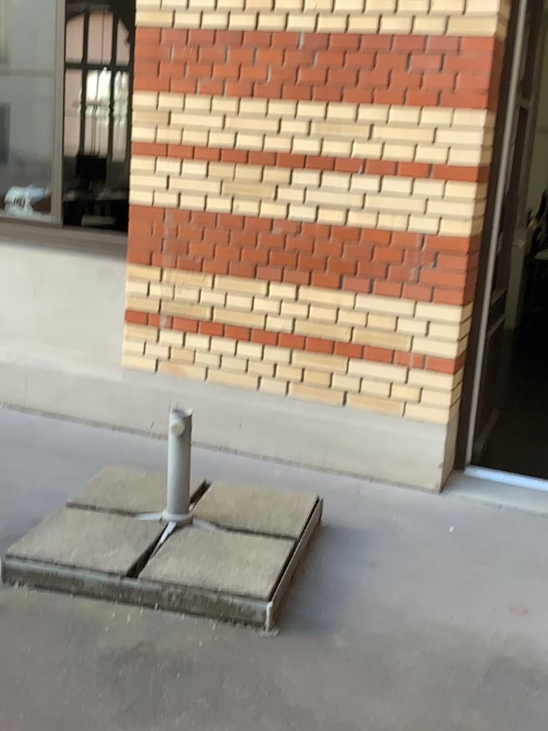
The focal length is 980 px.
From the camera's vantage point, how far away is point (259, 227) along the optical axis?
4.24 m

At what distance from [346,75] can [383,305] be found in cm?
95

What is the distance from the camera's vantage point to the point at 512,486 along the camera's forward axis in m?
4.18

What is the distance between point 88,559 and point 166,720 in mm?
768

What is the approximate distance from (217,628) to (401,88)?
2241 mm

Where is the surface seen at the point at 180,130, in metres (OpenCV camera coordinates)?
(-0.41, -1.03, 4.30)

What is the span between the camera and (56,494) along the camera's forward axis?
3.80 metres

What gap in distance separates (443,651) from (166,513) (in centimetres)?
106

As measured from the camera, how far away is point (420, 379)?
161 inches

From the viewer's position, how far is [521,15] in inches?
155

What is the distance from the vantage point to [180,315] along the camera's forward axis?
446cm

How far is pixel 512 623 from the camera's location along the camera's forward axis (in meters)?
3.02

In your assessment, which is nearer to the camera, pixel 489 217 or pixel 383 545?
pixel 383 545

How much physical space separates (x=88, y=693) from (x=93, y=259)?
270 cm

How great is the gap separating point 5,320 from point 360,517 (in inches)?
87.5

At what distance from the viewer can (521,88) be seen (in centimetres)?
407

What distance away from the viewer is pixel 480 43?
12.6 ft

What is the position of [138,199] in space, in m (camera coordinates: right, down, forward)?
(-0.61, -0.75, 4.42)

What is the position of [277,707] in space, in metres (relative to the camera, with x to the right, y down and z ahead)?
(0.01, 0.86, 2.50)
